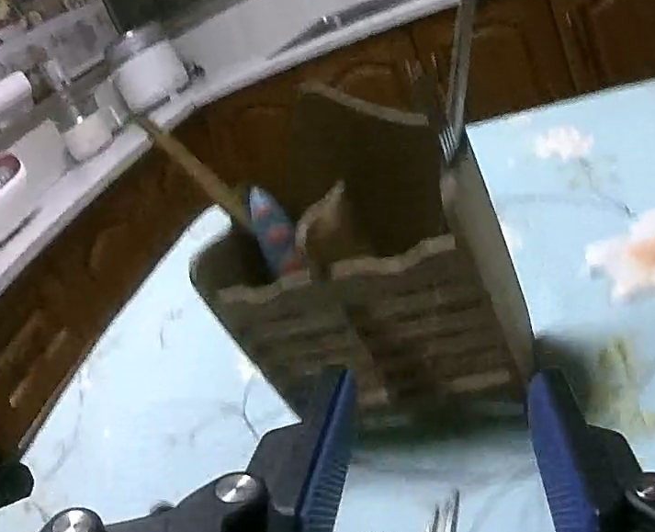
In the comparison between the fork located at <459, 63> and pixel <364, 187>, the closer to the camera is the fork located at <459, 63>.
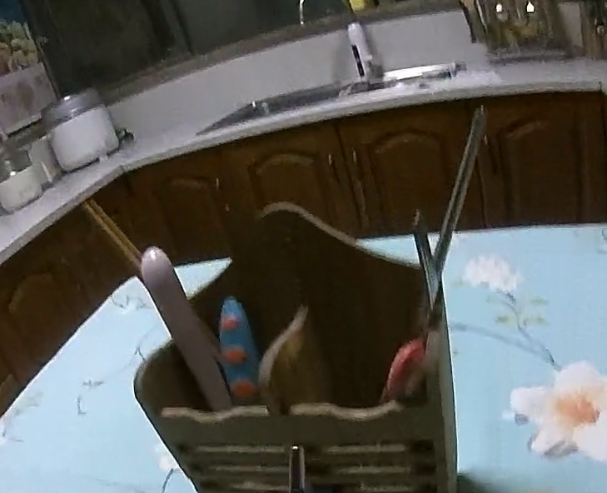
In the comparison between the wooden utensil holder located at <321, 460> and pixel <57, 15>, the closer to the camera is the wooden utensil holder located at <321, 460>.
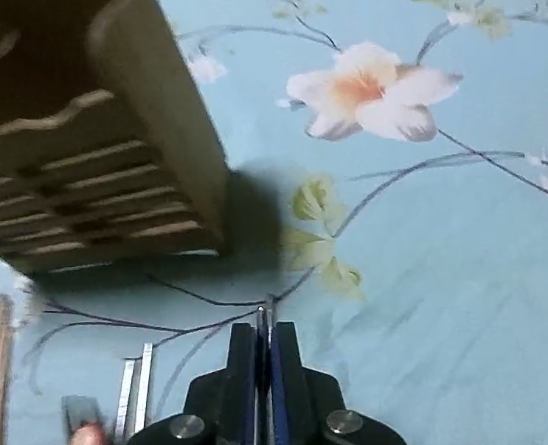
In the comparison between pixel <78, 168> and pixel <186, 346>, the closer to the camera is pixel <78, 168>.
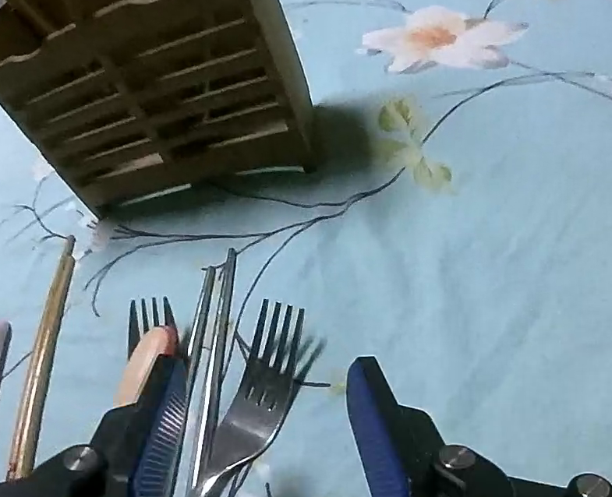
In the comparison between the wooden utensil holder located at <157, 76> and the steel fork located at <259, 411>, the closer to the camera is the steel fork.
